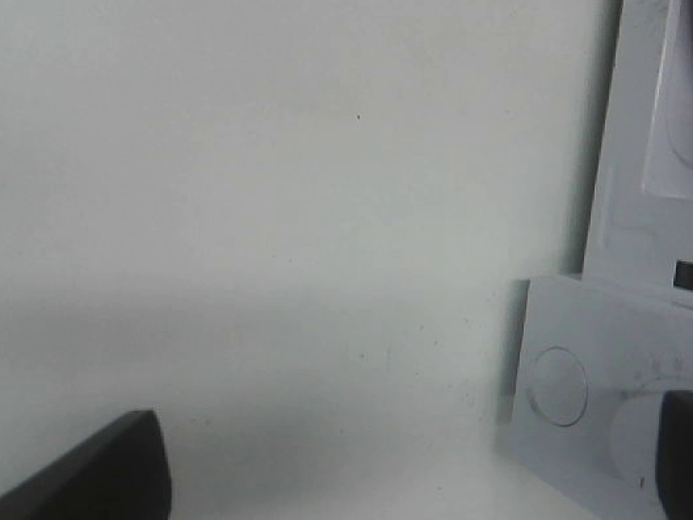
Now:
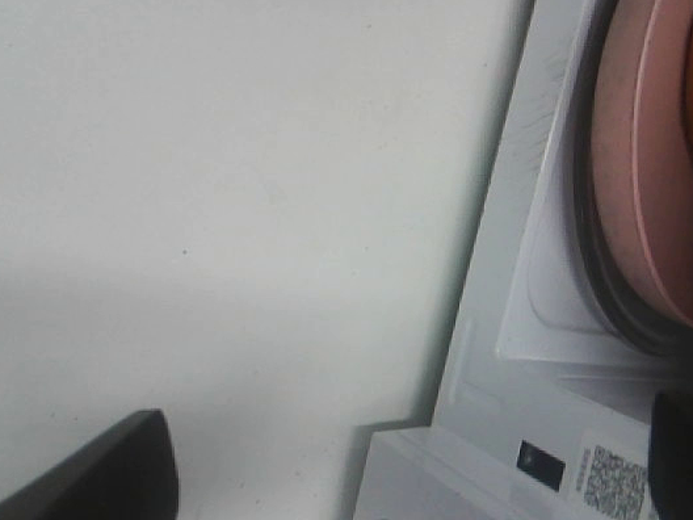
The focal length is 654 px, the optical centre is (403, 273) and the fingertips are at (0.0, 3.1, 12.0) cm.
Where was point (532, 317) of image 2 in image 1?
[673, 158]
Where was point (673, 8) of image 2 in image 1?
out of view
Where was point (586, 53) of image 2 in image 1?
out of view
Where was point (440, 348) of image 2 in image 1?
[582, 208]
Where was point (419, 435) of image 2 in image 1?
[573, 277]
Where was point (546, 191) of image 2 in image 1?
[676, 31]
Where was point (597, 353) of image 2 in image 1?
out of view
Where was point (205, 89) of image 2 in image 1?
out of view
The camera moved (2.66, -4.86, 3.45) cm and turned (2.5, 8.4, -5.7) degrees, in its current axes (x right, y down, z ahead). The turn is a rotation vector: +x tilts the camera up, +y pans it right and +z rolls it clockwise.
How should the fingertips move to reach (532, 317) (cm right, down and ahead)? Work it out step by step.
Same point in image 1: (673, 158)
Lens distortion: small
Without the rotation = (673, 158) rotated by (-2.5, -8.4, 5.7) degrees = (573, 213)
Parallax in y = 213 − 317 = -104 px
Pixels from centre = 213 − 273 = -60 px
Depth = (focal length × move down − pixels from centre × move ahead) / parallax = (654 × (-4.86) − (-60) × 3.45) / (-104) = (-3178.44 − (-207)) / (-104) = -2971.44 / (-104) = 28.6 cm
Right of the camera = (x − centre x) × depth / focal length = (532 − 403) × 28.6 / 654 = 5.6 cm
Down from the camera = (y − centre y) × depth / focal length = (317 − 273) × 28.6 / 654 = 1.9 cm
Offset = (right, down, depth) − fingertips = (5.6, 1.9, 28.6) − (0.0, 3.1, 12.0) = (5.6, -1.2, 16.6) cm
Would closing now pinch that exact spot? no
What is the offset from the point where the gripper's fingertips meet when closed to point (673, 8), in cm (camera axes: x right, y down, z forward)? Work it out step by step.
Same point in image 1: out of view, so can't triangulate
Depth ≈ 29.4 cm
Right of the camera ≈ 12.0 cm
Down from the camera ≈ -11.8 cm
Offset = (right, down, depth) − fingertips = (12.0, -11.8, 29.4) − (0.0, 3.1, 12.0) = (12.0, -14.9, 17.4) cm
Would closing now pinch that exact spot? no
